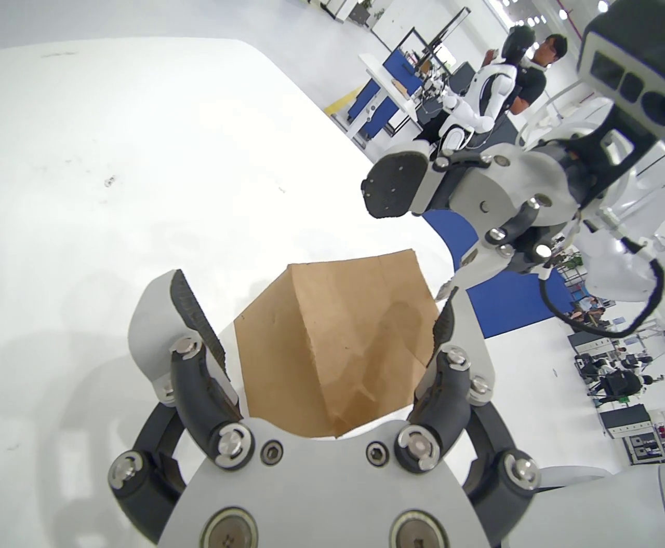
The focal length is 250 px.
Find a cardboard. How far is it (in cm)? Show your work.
Pixel: (335, 343)
Edge pixels: (329, 262), (349, 430)
Span in the image = sqrt((349 - 329)^2 + (430 - 262)^2) = 169 px
Real span ≈ 7.8 cm
Depth = focal length * real span / span in the image = 250 * 7.8 / 169 = 11.5 cm
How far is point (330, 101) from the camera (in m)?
2.647
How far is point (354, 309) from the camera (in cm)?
12.7
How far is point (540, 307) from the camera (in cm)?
89.7
